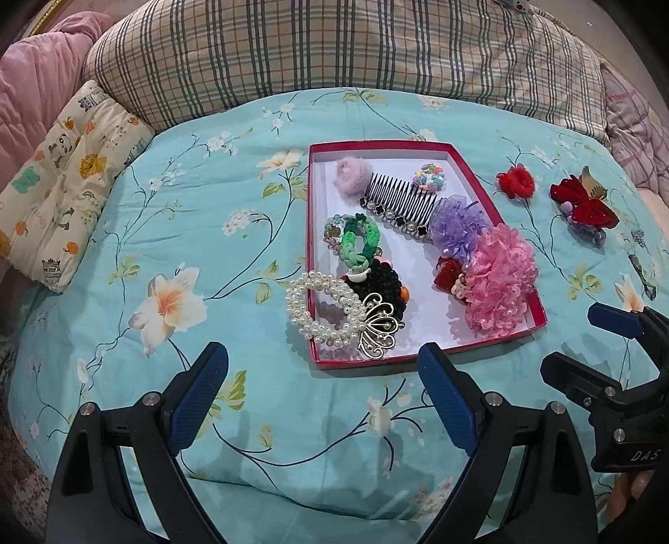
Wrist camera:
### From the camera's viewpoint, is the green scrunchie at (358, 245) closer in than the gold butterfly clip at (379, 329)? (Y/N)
N

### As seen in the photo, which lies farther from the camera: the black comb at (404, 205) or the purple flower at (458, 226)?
the black comb

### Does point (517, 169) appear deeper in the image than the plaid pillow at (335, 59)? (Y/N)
N

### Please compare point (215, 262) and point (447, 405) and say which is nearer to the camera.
point (447, 405)

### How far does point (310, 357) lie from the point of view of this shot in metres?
0.20 m

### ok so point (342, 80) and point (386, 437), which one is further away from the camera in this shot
point (342, 80)

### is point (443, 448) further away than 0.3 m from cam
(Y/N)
N

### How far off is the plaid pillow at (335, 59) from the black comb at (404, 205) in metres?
0.34 m

